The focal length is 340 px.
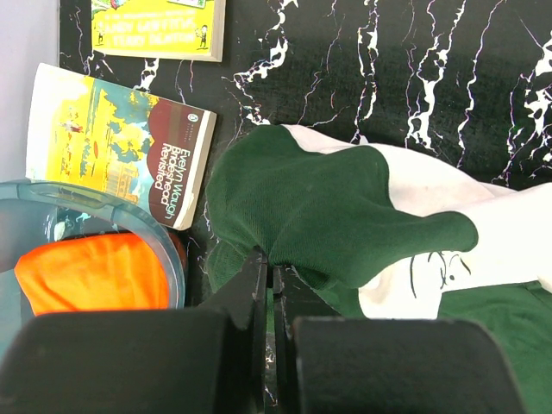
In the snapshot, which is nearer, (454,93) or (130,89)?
(454,93)

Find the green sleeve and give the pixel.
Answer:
[328,208]

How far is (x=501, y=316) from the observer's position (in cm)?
33.2

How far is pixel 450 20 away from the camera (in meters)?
0.302

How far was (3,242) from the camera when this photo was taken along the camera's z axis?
1.242 ft

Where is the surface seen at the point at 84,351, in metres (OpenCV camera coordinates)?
(-0.021, 0.015, 0.036)

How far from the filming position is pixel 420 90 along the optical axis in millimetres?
318

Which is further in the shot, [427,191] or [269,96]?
[269,96]

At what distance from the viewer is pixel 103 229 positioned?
40.1cm

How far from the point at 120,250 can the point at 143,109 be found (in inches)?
6.10

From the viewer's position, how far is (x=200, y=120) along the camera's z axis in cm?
33.6

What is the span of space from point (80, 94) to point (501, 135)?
42.3 cm

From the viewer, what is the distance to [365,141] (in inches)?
13.18

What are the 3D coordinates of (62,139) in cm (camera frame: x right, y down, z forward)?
(-23.3, -7.7, 36.1)

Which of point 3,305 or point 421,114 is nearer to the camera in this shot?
point 421,114

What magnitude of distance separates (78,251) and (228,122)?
0.229 m

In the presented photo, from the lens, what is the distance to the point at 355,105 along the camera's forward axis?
13.00 inches

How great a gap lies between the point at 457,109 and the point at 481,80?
0.031m
